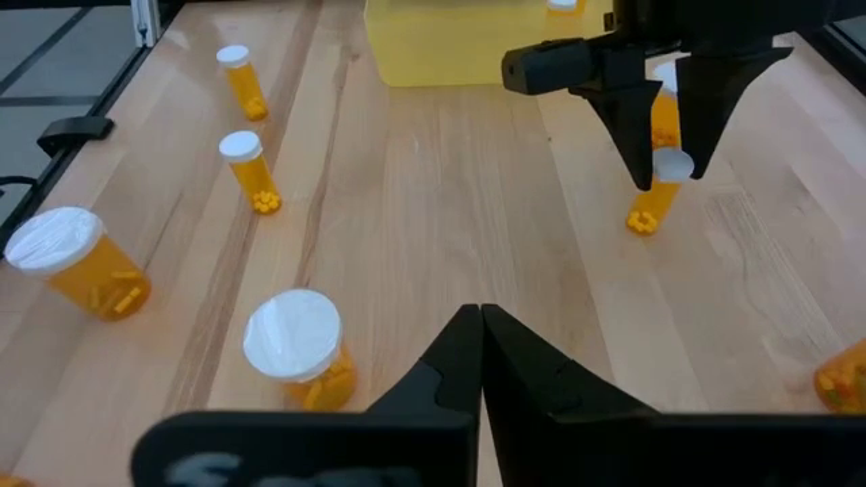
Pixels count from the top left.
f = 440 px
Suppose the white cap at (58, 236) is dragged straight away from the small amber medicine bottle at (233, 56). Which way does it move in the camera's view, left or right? Left.
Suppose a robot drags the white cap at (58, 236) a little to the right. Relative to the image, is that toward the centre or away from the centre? Toward the centre.
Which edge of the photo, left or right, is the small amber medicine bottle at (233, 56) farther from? Right.
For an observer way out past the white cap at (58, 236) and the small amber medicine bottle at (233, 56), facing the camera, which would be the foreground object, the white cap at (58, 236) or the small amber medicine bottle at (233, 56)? The small amber medicine bottle.
